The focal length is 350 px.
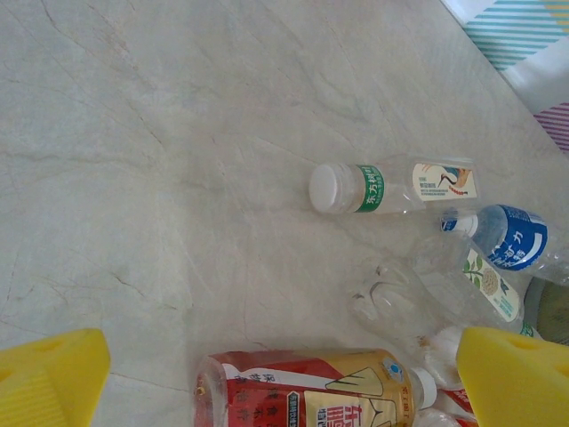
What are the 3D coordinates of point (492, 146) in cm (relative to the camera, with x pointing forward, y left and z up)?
(44.2, -27.3, 8.7)

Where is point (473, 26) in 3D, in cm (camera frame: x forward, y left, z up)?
(45.6, -25.6, 24.9)

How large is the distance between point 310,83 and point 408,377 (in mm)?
261

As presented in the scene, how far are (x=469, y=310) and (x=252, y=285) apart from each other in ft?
0.645

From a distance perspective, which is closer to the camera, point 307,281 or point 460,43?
point 307,281

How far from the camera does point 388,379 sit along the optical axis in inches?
9.27

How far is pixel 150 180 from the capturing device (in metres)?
0.249

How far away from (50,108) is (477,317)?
1.230ft

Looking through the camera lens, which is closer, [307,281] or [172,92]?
[172,92]

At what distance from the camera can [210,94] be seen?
11.06 inches

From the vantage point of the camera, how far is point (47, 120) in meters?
0.226

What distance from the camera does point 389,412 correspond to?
0.225m

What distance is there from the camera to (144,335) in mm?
229

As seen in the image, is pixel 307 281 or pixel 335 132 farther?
pixel 335 132

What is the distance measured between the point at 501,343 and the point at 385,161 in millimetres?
277

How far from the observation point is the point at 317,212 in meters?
0.307

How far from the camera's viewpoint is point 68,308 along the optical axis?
0.700 ft

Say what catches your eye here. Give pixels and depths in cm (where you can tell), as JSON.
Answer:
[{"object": "blue-labelled bottle", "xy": [507, 236], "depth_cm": 33.7}, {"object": "crushed clear bottle", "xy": [427, 289]}, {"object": "red-and-gold bottle", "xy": [312, 387], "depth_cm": 20.5}, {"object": "green-labelled bottle", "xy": [391, 185], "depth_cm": 28.3}]
